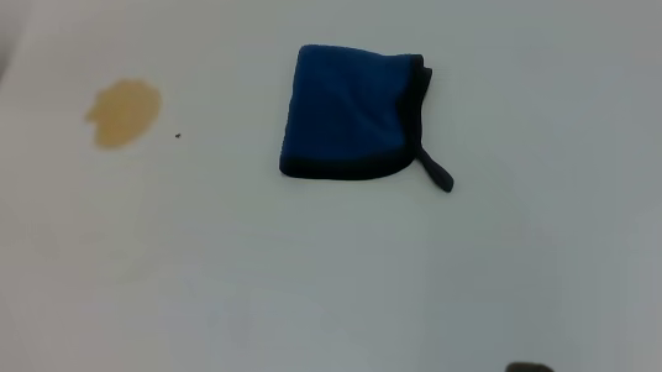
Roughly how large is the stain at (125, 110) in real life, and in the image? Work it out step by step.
True size ≈ 5.7 cm
Edge pixels: (95, 128), (158, 92)
Size in the image = √((158 - 95)² + (128 - 92)²) = 73 px
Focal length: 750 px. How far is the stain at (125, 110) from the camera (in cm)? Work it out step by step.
Depth = focal length × true size / size in the image = 750 × 5.7 / 73 = 58.6 cm
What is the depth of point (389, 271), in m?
0.523
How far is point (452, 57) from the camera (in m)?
0.632
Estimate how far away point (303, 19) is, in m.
0.656
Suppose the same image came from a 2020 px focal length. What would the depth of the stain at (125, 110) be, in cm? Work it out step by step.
Depth = focal length × true size / size in the image = 2020 × 5.7 / 73 = 157.7 cm
